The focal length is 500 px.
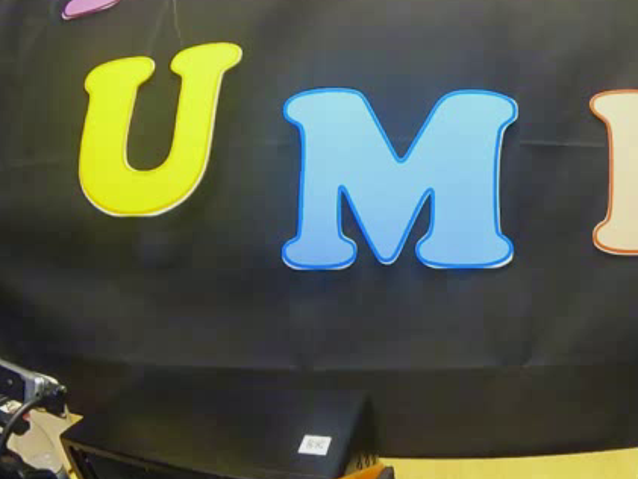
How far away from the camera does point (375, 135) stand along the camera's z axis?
694mm

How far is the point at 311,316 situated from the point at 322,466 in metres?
0.318

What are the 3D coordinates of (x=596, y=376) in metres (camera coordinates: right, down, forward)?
(0.412, 0.244, 0.624)

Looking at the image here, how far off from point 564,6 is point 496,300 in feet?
1.789

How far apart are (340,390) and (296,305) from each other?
0.170 m

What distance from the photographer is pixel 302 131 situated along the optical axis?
0.717 m

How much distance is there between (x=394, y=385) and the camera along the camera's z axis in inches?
27.54

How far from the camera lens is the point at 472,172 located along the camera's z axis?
664mm

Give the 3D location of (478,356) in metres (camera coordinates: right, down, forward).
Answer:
(0.229, 0.199, 0.670)

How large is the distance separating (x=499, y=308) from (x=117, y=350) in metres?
0.657

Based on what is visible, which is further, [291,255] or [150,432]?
[291,255]

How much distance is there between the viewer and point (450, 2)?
2.175 feet

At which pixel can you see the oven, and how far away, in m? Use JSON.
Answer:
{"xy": [220, 469], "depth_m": 0.431}

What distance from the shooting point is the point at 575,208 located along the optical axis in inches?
24.75

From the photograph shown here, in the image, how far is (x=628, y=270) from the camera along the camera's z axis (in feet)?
1.996

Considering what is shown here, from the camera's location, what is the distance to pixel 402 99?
684mm

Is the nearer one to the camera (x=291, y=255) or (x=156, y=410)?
(x=156, y=410)
